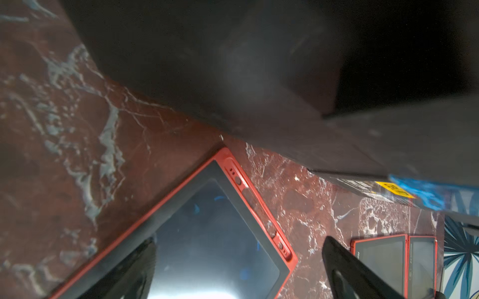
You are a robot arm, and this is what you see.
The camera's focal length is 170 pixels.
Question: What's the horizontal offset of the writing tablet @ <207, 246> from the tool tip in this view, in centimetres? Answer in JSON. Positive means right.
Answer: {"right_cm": -2.5}

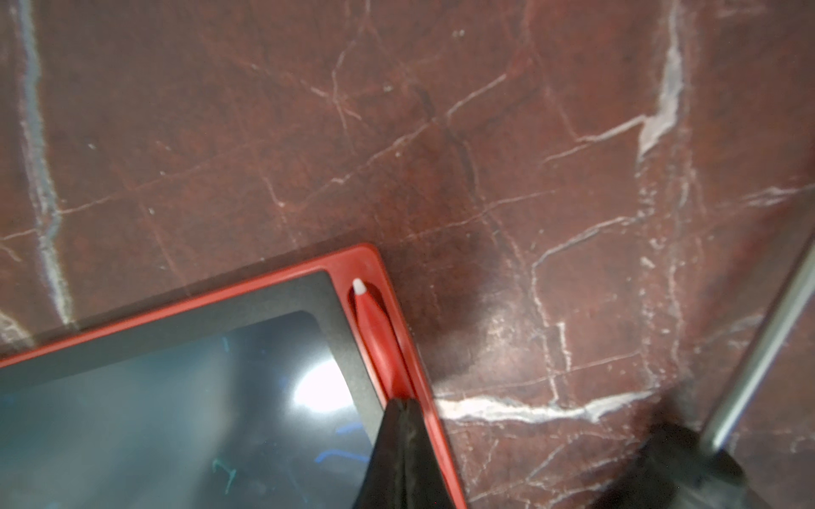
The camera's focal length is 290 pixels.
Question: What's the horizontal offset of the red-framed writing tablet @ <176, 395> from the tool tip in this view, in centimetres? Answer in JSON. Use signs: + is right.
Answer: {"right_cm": -8.0}

